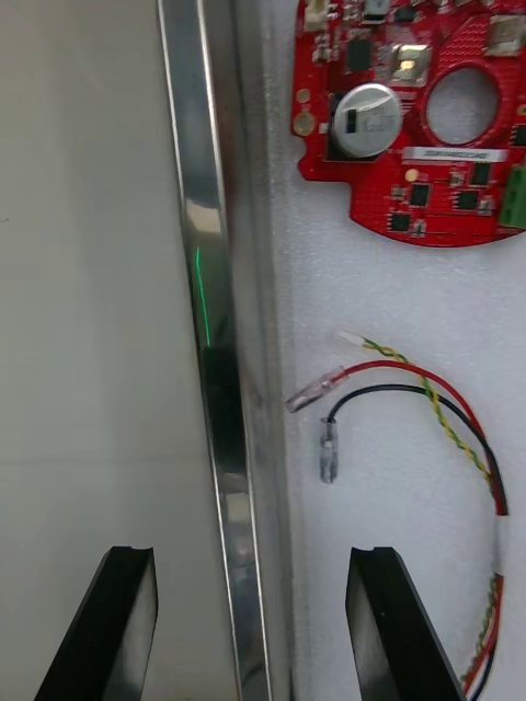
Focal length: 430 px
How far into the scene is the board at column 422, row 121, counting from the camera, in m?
Somewhere near 0.115 metres.
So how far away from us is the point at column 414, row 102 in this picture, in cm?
That's 11.4 centimetres.
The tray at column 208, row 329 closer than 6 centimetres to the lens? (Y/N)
N
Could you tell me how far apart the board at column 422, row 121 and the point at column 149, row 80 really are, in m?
Just about 0.081 metres.
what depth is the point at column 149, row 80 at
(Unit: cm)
Close to 12.9 centimetres.
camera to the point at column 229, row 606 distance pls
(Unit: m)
0.137 metres, roughly.
